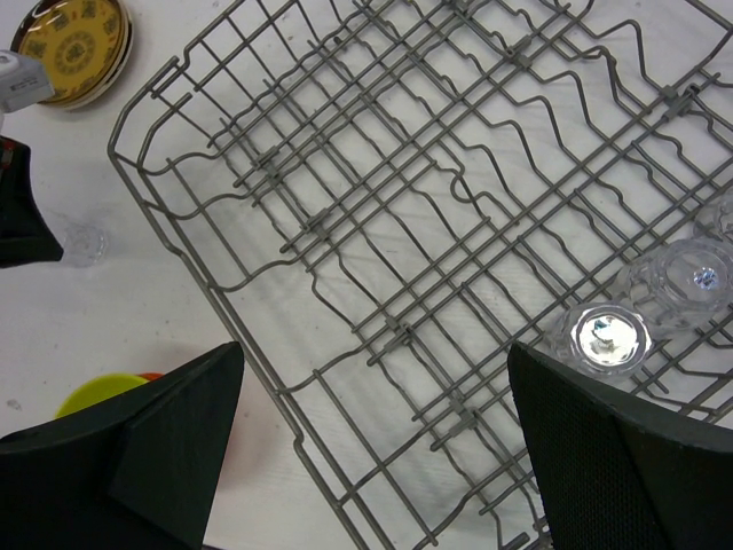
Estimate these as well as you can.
Could you tell me how far apart the spot at 244,207 and the spot at 396,280 really are (centimetres)? Round it.
17
Along the viewing direction, how far away is the spot at 244,207 (centimetres)? Round it.
43
Along the camera's optical axis, how much farther is the spot at 556,115 than the spot at 599,472 (centimetres)? Round it.
29
please estimate depth for the spot at 475,505
Answer in centimetres. Round it.
34
How distant is the spot at 556,115 from the spot at 31,397 (centimetres)? Round it.
57
Is the spot at 340,28 less than 20 cm from the camera?
no
The spot at 396,280 or the spot at 31,397, farther from camera?
spot at 31,397
